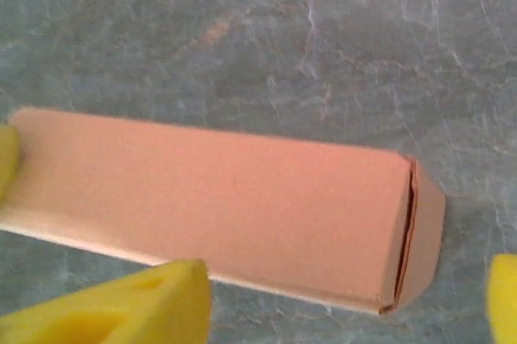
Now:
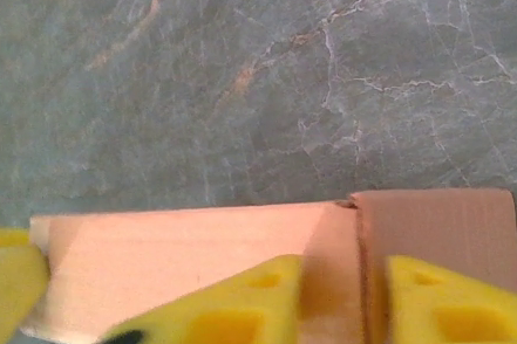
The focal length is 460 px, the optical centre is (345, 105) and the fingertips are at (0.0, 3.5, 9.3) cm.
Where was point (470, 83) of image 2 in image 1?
[431, 70]
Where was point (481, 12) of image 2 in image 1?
[448, 19]
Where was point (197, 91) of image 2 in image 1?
[159, 34]
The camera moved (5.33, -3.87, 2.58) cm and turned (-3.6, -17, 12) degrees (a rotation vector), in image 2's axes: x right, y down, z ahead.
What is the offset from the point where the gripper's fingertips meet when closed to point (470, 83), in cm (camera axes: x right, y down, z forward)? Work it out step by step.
In image 1: (431, 70)
Lens distortion: small
Without the rotation = (431, 70) rotated by (3.6, 17, -12) degrees = (572, 1)
Shift in x = 572 − 470 = 102 px
Pixels from centre = 572 − 345 = 227 px
Depth = (focal length × move right − pixels from centre × move ahead) ÷ shift = (460 × 5.33 − 227 × 2.58) ÷ 102 = (2451.8 − 585.66) ÷ 102 = 1866.14 ÷ 102 = 18.3 cm
Right of the camera = (x − centre x) × depth ÷ focal length = (470 − 345) × 18.3 ÷ 460 = 5.0 cm
Down from the camera = (y − centre y) × depth ÷ focal length = (83 − 105) × 18.3 ÷ 460 = -0.9 cm
Offset = (right, down, depth) − fingertips = (5.0, -0.9, 18.3) − (0.0, 3.5, 9.3) = (5.0, -4.4, 9.0) cm
Would the fingertips close on that exact spot? no
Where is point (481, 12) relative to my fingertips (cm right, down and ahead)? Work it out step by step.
In image 1: (448, 19)
Lens distortion: small
Without the rotation = (448, 19) rotated by (3.6, 17, -12) degrees = (581, -61)
Shift in x = 581 − 481 = 100 px
Pixels from centre = 581 − 345 = 236 px
Depth = (focal length × move right − pixels from centre × move ahead) ÷ shift = (460 × 5.33 − 236 × 2.58) ÷ 100 = (2451.8 − 608.88) ÷ 100 = 1842.92 ÷ 100 = 18.4 cm
Right of the camera = (x − centre x) × depth ÷ focal length = (481 − 345) × 18.4 ÷ 460 = 5.4 cm
Down from the camera = (y − centre y) × depth ÷ focal length = (12 − 105) × 18.4 ÷ 460 = -3.7 cm
Offset = (right, down, depth) − fingertips = (5.4, -3.7, 18.4) − (0.0, 3.5, 9.3) = (5.4, -7.2, 9.1) cm
Would the fingertips close on that exact spot? no
